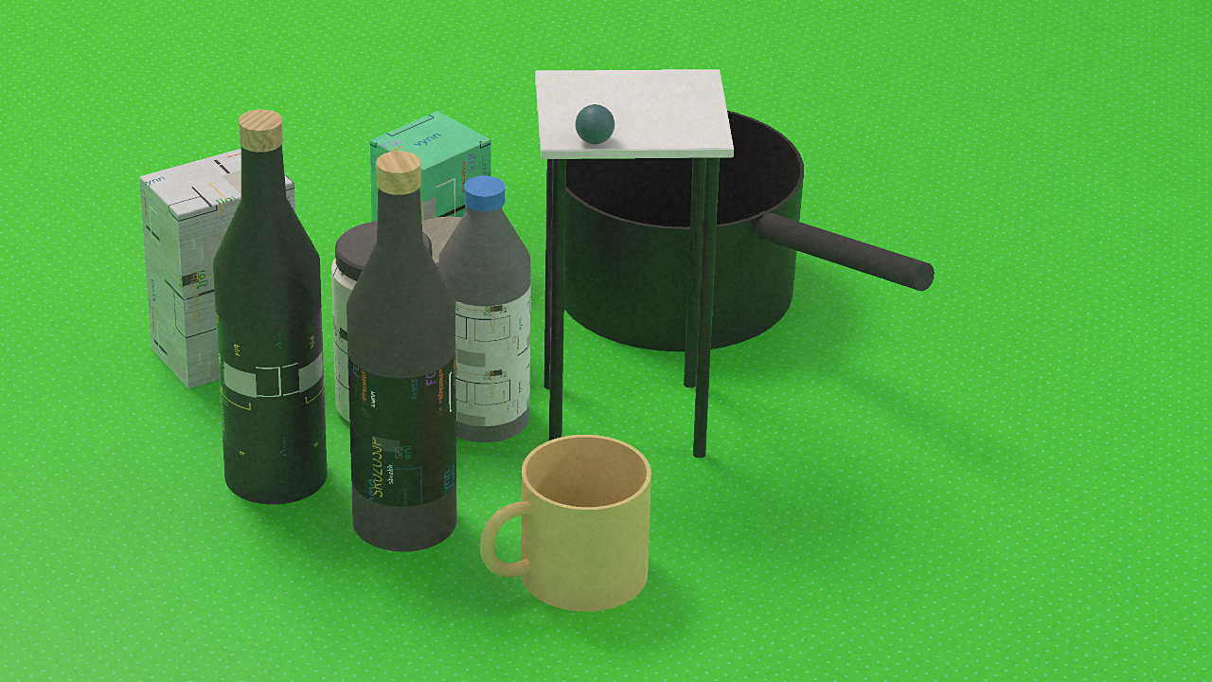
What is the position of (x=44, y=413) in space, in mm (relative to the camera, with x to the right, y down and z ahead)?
(-428, 55, 2430)

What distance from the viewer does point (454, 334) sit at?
7.305 feet

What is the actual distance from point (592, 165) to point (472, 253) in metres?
0.308

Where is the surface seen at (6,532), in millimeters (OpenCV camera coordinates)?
(-434, 139, 2301)

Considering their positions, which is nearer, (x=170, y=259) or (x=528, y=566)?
(x=528, y=566)

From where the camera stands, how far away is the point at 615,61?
9.602 ft

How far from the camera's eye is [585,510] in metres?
2.190

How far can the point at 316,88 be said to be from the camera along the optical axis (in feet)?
9.419

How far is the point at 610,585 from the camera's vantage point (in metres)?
2.230

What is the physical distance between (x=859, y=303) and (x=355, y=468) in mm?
508

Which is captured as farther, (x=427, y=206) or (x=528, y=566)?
(x=427, y=206)

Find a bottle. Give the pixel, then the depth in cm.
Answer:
(269,332), 225.5 cm

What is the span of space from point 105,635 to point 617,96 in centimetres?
53.0

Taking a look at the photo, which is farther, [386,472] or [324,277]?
[324,277]

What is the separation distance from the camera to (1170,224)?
270.0cm

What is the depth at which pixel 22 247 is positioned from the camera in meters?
2.631

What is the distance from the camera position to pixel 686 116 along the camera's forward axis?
228.3 cm

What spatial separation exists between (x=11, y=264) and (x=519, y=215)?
42.4cm
